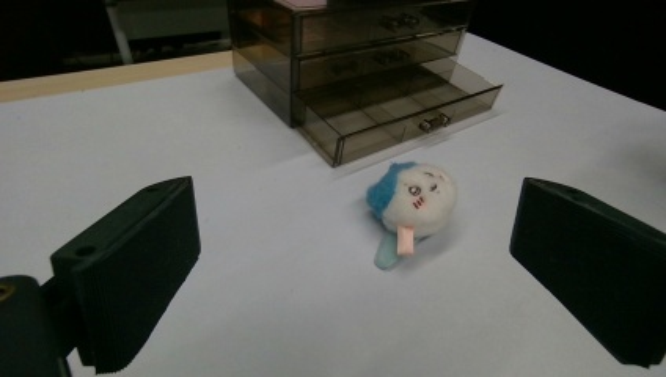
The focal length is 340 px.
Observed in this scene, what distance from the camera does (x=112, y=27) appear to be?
136.5 centimetres

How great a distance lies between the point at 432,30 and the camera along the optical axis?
0.356 metres

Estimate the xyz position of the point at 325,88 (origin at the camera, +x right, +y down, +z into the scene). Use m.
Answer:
(-0.007, -0.094, 0.319)

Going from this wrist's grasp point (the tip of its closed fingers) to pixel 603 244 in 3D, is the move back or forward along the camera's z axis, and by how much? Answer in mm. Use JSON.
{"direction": "back", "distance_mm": 43}

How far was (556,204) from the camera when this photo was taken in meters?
0.081

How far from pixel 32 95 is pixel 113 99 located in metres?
0.094

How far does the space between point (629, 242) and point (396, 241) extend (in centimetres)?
16.7

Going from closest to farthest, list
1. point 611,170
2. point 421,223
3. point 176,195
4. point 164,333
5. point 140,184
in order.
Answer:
1. point 176,195
2. point 164,333
3. point 421,223
4. point 140,184
5. point 611,170

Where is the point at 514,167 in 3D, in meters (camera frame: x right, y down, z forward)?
(0.169, -0.020, 0.316)

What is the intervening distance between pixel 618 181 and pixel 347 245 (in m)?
0.275

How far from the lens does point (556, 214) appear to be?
8.1cm

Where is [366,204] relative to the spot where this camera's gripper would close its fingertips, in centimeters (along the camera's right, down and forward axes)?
(1.6, 0.5, 14.6)

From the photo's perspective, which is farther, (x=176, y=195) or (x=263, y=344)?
(x=263, y=344)

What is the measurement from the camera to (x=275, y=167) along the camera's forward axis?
281 mm

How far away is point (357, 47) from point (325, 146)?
0.324ft

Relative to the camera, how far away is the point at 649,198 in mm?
300

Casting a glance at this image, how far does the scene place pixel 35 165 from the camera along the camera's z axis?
25.4 centimetres

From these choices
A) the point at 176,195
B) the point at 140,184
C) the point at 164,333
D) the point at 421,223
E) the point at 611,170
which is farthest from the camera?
the point at 611,170

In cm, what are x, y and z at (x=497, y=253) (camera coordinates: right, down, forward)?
(11.4, 4.5, 23.6)

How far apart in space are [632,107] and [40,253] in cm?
63.3

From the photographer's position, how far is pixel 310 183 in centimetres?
27.1

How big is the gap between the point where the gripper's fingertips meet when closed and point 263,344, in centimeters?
10.5

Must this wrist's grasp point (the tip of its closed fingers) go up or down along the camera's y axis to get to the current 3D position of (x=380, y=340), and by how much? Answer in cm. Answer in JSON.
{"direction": "down", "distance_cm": 7.4}

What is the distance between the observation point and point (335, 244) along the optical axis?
22.8cm

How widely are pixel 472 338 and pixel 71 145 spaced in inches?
12.82

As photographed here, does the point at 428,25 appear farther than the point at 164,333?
Yes
